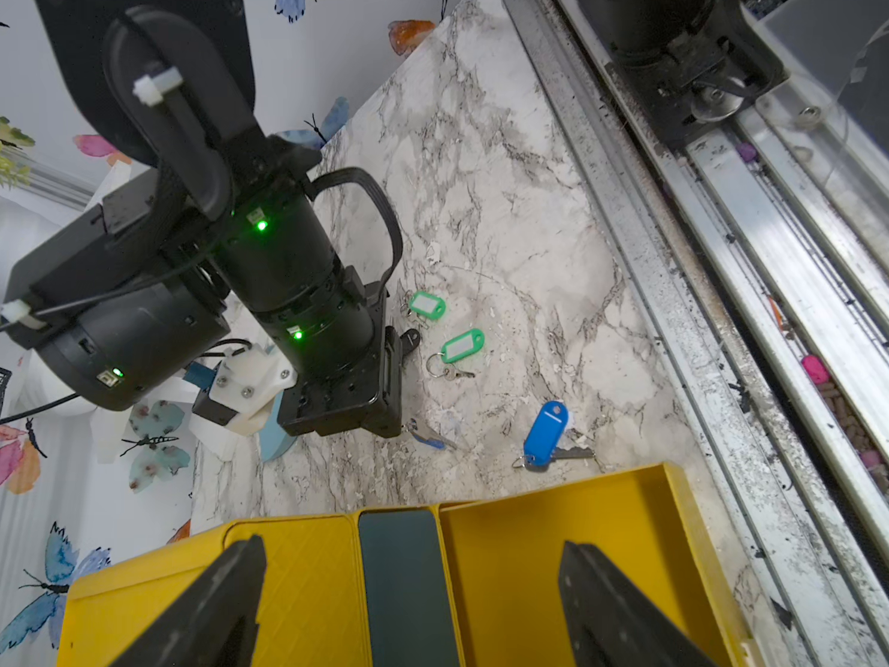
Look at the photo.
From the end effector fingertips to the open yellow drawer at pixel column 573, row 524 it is 23.3 centimetres.
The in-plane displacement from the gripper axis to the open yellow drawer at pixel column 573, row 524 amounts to 11.6 centimetres to the right and 15.3 centimetres down.
